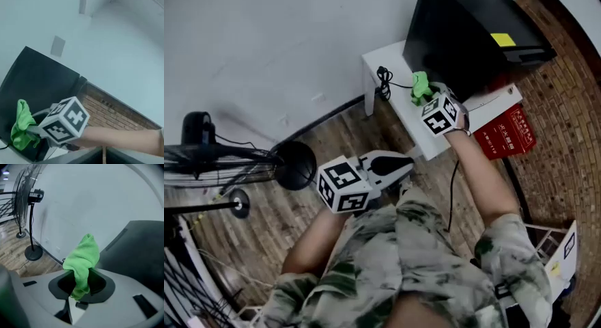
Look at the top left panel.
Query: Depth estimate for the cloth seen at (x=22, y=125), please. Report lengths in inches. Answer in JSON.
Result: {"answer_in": 9.0}
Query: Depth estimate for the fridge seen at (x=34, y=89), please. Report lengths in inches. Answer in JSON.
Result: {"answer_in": 16.2}
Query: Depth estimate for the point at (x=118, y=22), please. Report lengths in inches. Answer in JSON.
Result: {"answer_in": 56.4}
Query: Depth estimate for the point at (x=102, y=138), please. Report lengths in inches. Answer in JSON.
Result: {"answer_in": 7.9}
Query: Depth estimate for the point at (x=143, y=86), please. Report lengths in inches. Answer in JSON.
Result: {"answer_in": 47.4}
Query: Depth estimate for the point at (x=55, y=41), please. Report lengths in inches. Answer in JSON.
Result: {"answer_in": 42.9}
